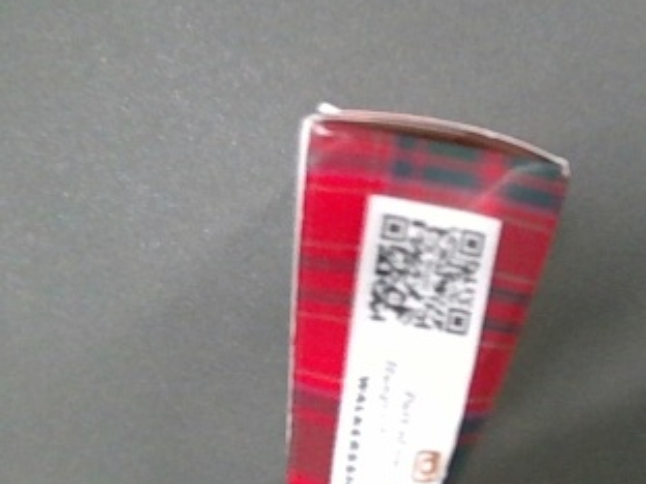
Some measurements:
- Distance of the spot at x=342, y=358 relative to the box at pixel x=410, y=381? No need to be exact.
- Roughly 10 mm.
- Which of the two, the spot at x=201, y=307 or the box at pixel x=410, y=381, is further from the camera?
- The spot at x=201, y=307.
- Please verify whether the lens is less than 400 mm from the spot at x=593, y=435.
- Yes.
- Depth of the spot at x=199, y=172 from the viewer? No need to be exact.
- Roughly 222 mm.
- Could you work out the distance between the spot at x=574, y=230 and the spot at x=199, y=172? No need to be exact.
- Roughly 103 mm.
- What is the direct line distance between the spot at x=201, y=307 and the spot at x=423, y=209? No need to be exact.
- Roughly 125 mm.
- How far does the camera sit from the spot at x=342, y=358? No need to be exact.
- Roughly 114 mm.
